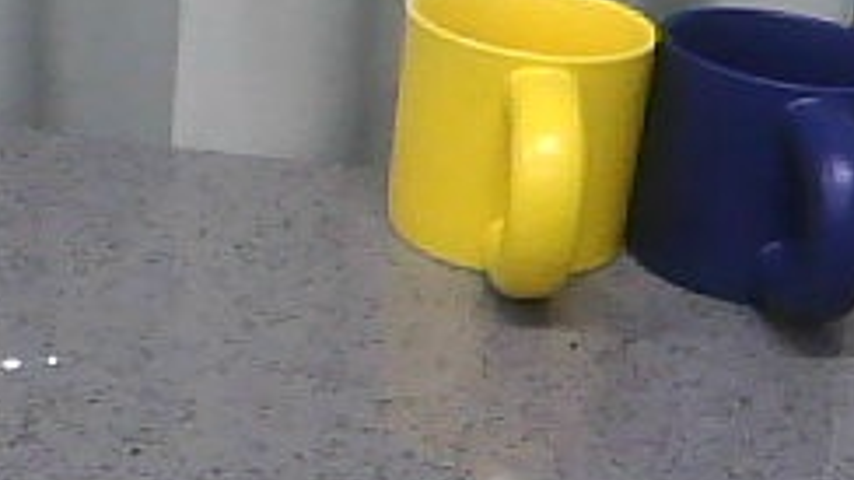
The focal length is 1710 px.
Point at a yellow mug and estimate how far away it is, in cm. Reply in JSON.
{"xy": [519, 71], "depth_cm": 56.0}
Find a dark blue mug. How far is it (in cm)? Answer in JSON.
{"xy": [768, 131], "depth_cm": 57.0}
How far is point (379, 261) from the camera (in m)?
0.597
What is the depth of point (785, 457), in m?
0.511
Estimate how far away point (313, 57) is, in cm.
65.4
